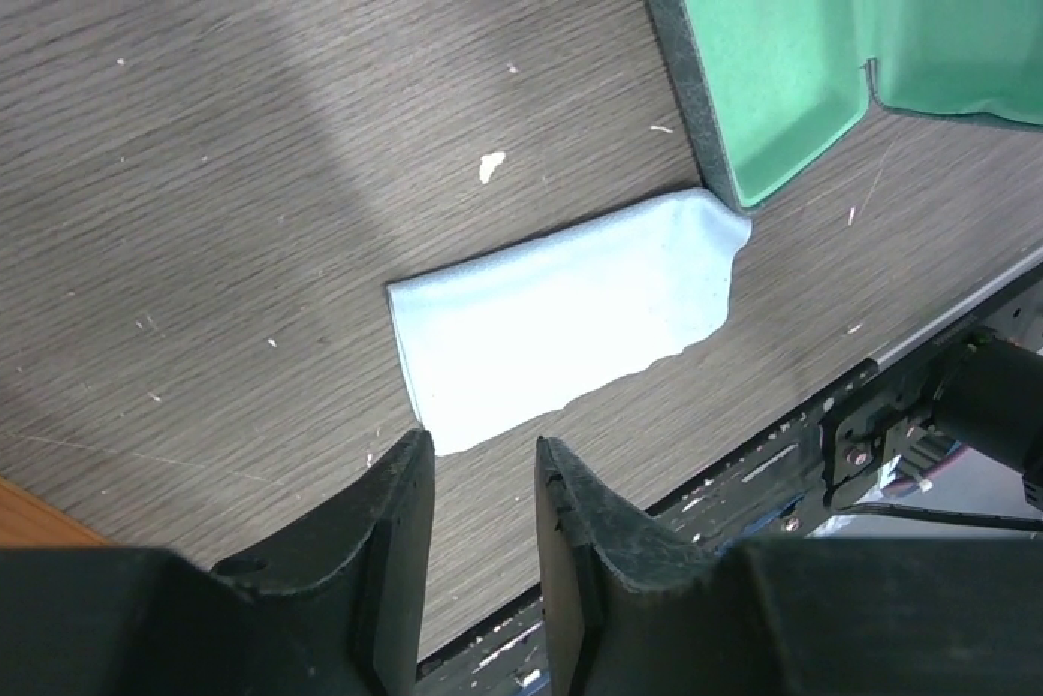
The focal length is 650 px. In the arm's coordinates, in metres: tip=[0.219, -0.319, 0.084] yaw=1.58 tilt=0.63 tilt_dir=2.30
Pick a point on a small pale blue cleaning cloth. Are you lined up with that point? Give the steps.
Small pale blue cleaning cloth: at (551, 315)
Going straight down, the gripper lands at: (378, 332)
Offset right in the image ≈ 0.061 m
Offset up in the image ≈ -0.005 m, ignoring height (the point only appears above the landing spot because of the viewpoint)
Image right, in the arm's axes = (cos(yaw), sin(yaw)) = (cos(1.58), sin(1.58)) = (-0.009, 1.000)
Image up, in the arm's axes = (-sin(yaw), cos(yaw)) = (-1.000, -0.009)
Move = offset right × image right + offset up × image up = 0.061 × (-0.009, 1.000) + (-0.005) × (-1.000, -0.009) = (0.004, 0.061) m
New position = tip + move = (0.219, -0.319) + (0.004, 0.061) = (0.223, -0.258) m
Distance to move = √(0.004² + 0.061²) = 0.061 m
Lined up (within 0.02 m)? 0.061 ≥ 0.02, so no
